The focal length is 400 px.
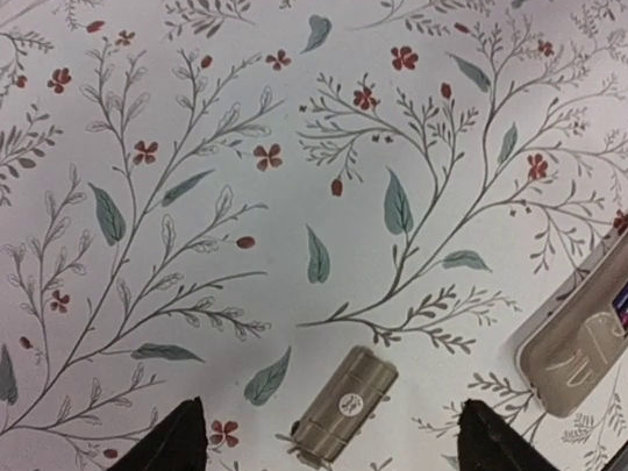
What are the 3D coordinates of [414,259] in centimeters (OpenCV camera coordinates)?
(4.7, 1.2, 18.3)

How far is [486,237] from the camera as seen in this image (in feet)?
0.614

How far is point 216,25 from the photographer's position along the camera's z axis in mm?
195

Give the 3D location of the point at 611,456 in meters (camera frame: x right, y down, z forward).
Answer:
(0.183, 0.142, 0.173)

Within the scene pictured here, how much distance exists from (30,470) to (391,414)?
19.9 centimetres

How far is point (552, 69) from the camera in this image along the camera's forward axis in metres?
0.206

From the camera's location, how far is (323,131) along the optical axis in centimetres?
19.0

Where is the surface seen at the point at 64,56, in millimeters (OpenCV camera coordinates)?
(-150, -104, 188)

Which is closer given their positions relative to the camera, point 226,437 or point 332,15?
point 226,437

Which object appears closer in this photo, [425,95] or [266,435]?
[266,435]

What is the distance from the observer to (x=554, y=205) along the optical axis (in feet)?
0.631

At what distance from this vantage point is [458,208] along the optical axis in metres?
0.188

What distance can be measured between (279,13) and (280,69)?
38mm

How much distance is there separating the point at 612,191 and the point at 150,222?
10.38 inches

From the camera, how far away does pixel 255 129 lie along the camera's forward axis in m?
0.188

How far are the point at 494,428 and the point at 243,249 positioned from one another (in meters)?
0.133

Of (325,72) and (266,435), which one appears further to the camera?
(325,72)

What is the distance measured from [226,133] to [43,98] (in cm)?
11.7

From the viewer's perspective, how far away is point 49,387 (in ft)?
0.537

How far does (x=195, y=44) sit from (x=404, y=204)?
0.140 metres

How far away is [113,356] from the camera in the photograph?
6.64 inches
